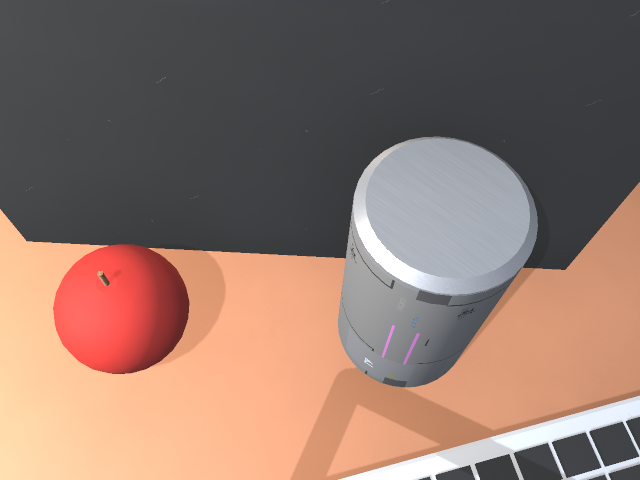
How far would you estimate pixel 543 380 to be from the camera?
313 millimetres

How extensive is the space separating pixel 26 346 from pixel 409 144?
0.22m

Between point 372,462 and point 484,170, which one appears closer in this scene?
point 484,170

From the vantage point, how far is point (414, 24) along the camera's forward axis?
0.20 m

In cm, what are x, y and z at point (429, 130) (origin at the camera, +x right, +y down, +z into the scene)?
(4.3, -4.3, 24.4)

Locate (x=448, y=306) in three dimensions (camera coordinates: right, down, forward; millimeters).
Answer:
(45, 23, 214)

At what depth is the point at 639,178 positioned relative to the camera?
0.870 feet

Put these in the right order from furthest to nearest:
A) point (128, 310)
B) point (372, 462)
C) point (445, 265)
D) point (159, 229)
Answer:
point (159, 229) → point (372, 462) → point (128, 310) → point (445, 265)

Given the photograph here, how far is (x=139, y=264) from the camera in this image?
0.919ft

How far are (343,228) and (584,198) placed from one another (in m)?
0.11

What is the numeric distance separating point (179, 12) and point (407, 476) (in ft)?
0.70

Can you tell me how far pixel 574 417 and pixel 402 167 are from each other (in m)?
0.16

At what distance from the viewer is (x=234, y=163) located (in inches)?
10.62

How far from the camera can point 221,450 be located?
293 mm

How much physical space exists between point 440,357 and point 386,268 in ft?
0.25

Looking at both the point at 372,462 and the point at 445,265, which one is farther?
the point at 372,462

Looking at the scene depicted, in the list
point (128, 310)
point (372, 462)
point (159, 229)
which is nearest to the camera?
point (128, 310)

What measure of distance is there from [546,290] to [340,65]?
190 millimetres

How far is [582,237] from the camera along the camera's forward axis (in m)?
0.31

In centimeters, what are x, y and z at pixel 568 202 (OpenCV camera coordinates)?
(11.4, -1.7, 28.4)

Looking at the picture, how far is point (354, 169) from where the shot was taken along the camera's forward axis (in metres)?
0.27

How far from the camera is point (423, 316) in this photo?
22.4 centimetres

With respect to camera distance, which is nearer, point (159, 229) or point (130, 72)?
point (130, 72)
